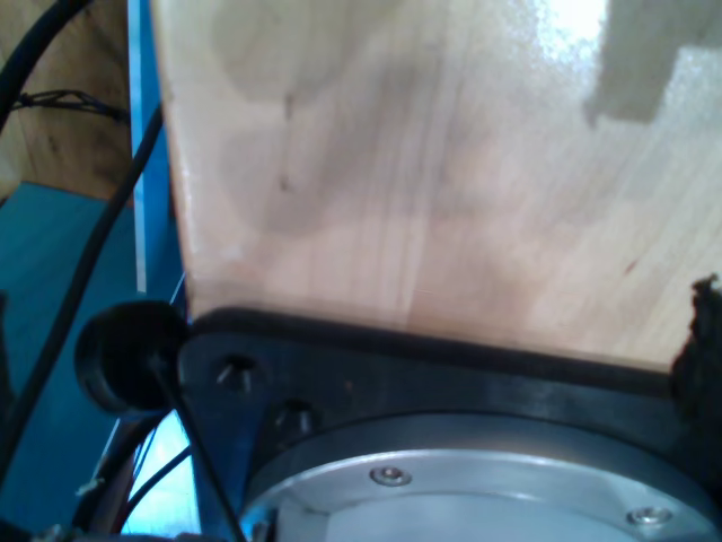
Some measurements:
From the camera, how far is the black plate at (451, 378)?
13.3 cm
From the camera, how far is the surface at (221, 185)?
11.2 cm
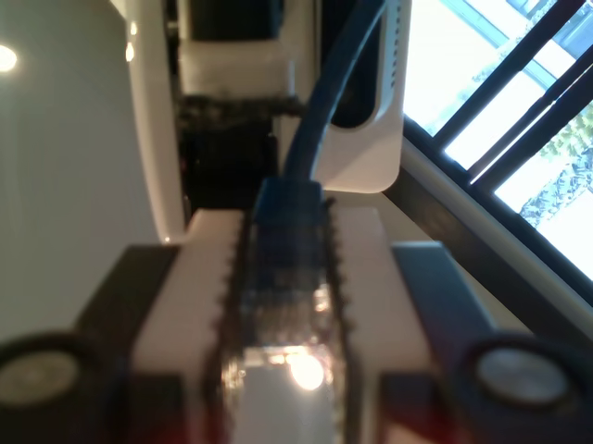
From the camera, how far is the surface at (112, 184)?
142.2 cm
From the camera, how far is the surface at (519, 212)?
228.4 cm
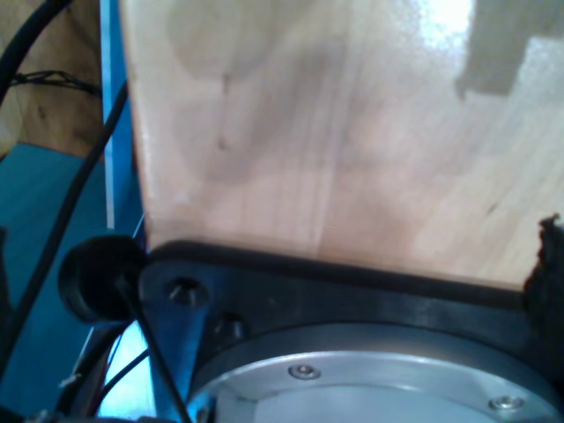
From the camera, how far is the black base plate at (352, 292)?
13.2 cm
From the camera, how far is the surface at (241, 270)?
13.1 cm
